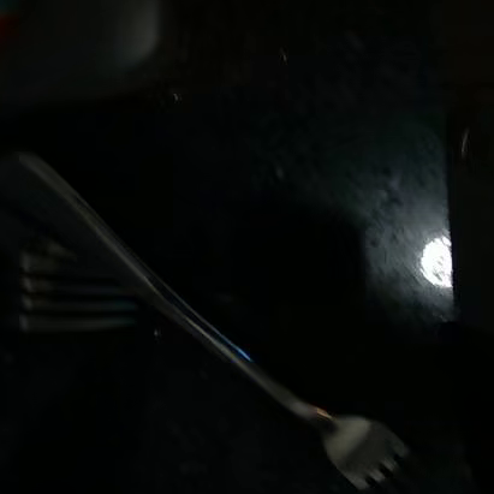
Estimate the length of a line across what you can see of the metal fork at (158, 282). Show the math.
Actual size ≈ 16.2 cm
Edge pixels: (7, 158), (391, 473)
Size in the image = √((391 − 7)² + (473 − 158)²) = 497 px
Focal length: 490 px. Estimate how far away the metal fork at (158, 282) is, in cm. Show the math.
Distance from the camera = focal length × actual size / size in the image = 490 × 16.2 / 497 = 16.0 cm
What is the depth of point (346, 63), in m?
0.140
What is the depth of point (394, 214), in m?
0.151
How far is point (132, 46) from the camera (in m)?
0.142
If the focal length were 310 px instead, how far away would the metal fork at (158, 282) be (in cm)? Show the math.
Distance from the camera = focal length × actual size / size in the image = 310 × 16.2 / 497 = 10.1 cm
